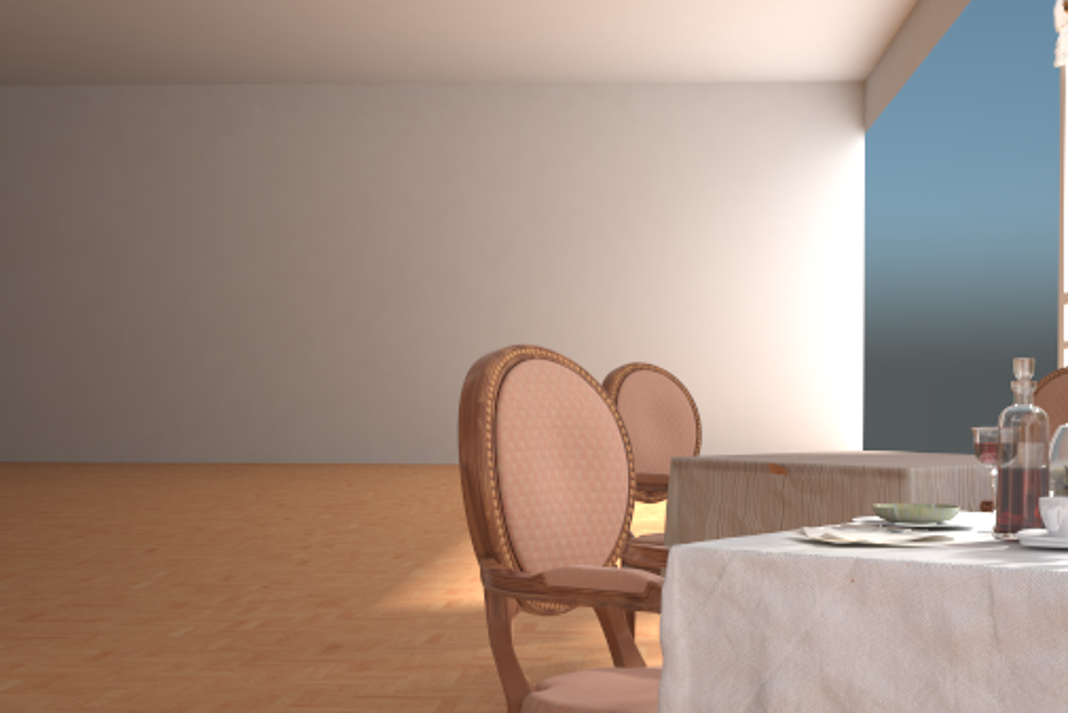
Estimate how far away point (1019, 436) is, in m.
2.27
